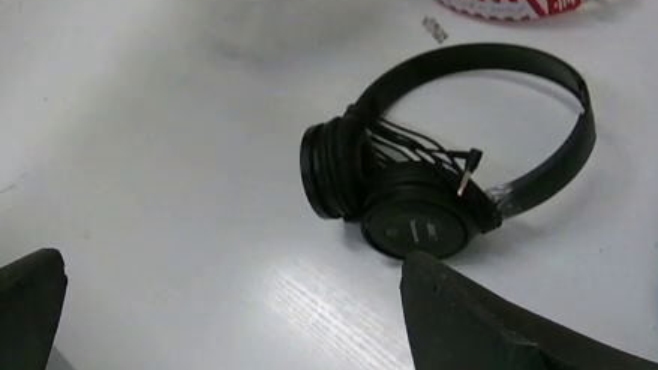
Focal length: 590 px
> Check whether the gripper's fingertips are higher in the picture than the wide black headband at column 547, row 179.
No.
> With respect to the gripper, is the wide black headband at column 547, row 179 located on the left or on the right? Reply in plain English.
Right, judging by the image.
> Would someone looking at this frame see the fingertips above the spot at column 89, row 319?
Yes.
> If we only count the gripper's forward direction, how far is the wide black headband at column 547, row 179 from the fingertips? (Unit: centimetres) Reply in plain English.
Around 13.7cm to go.
